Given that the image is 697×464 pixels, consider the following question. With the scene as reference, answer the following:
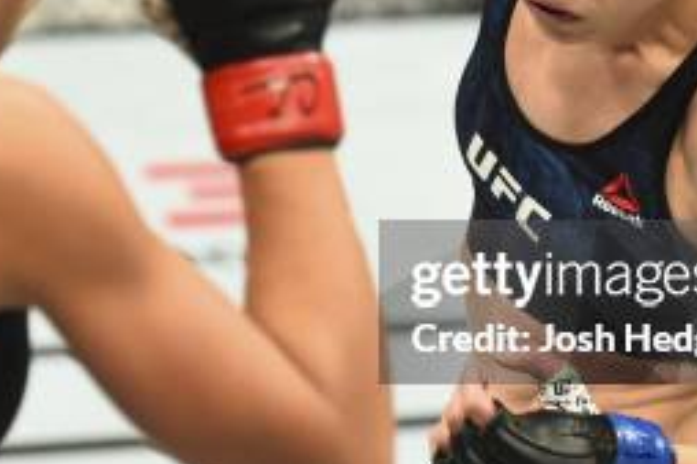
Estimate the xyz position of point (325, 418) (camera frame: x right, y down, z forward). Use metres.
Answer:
(-0.01, 0.10, 2.74)

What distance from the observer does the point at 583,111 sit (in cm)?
391

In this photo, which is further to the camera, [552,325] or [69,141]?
[552,325]

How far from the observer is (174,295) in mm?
2719

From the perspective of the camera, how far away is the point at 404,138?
30.2 feet

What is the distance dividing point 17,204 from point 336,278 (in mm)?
226

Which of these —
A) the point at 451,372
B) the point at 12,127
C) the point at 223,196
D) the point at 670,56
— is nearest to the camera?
the point at 12,127

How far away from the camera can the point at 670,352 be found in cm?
400

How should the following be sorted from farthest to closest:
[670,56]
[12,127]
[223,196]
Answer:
[223,196] > [670,56] > [12,127]

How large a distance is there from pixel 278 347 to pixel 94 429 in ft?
12.8

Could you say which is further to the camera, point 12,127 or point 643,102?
point 643,102

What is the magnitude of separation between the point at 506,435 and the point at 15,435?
3.19 metres

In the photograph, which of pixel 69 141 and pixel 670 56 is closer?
pixel 69 141

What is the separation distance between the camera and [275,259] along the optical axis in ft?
9.20

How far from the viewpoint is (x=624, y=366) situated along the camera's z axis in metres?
4.08

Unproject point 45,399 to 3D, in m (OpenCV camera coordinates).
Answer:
(-0.43, 0.24, 6.87)

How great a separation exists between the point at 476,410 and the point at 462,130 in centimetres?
72

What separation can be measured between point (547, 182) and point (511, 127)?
0.28ft

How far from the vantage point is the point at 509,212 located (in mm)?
4057

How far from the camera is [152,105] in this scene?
31.8 feet

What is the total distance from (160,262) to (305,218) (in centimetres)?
13

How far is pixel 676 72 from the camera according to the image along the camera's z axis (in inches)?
147

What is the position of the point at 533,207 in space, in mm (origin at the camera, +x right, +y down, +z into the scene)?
(151, -20, 3991)
